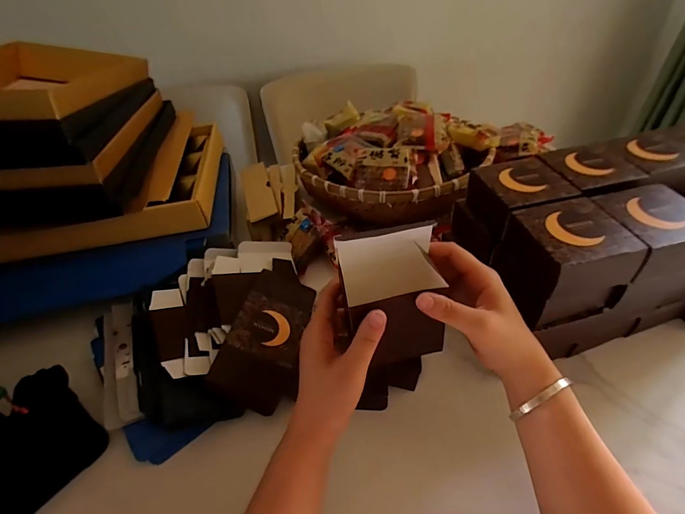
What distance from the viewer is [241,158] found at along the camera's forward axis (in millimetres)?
1075

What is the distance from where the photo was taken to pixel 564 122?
160.9cm

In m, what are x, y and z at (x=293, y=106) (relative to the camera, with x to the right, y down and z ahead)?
(-0.134, -0.415, 1.054)

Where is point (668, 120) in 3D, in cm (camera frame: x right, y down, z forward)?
(96.5, -40.2, 113.2)

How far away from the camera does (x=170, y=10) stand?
1500 millimetres

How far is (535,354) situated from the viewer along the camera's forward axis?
0.32 metres

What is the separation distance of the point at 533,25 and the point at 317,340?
1651 millimetres

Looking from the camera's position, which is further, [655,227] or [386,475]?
[386,475]

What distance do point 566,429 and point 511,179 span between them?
253 millimetres

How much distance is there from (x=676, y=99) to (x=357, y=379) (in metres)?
1.36

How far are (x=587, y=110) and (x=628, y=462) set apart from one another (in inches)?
62.19

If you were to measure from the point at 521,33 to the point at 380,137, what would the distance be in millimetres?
1245

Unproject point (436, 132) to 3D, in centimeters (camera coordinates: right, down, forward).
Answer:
(14.8, -19.5, 60.1)

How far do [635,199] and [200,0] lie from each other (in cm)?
168.2

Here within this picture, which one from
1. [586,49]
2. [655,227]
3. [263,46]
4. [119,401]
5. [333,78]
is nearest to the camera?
[655,227]

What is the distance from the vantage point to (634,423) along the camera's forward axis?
1.319ft

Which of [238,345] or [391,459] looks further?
[391,459]

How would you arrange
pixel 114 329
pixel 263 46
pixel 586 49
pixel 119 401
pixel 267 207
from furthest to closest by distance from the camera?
pixel 263 46, pixel 586 49, pixel 267 207, pixel 114 329, pixel 119 401

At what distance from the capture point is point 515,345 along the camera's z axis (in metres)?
0.31

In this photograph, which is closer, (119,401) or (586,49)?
(119,401)

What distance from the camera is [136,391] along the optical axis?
443 mm

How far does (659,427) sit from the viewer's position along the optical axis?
39.9cm

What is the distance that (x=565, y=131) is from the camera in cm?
162.4
